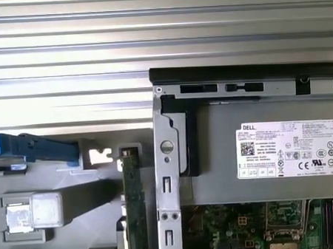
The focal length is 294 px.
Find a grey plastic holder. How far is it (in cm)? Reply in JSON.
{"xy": [46, 237], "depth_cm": 36.3}
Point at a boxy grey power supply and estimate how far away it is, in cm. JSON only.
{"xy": [216, 155], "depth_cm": 22.2}
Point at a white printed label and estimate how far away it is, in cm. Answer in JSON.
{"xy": [287, 149], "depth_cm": 22.3}
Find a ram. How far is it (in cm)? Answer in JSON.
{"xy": [135, 217], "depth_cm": 31.9}
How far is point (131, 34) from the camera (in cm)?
37.4
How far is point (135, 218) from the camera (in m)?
0.322
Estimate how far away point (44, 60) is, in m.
0.374
